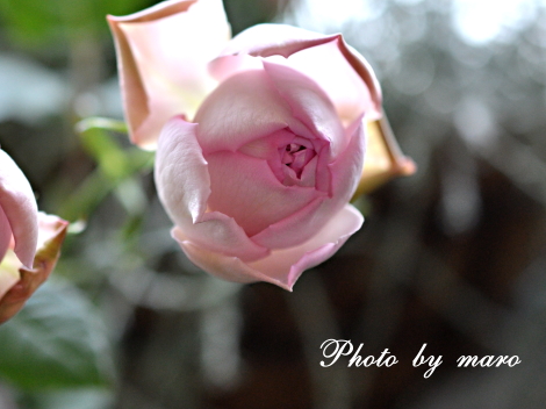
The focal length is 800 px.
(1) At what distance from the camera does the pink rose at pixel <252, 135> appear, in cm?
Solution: It's about 17.7 cm away.
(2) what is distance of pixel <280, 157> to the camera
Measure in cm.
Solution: Maybe 17.5 cm.
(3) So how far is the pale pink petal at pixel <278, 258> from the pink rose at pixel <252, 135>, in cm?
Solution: I'd say 2.8 cm.
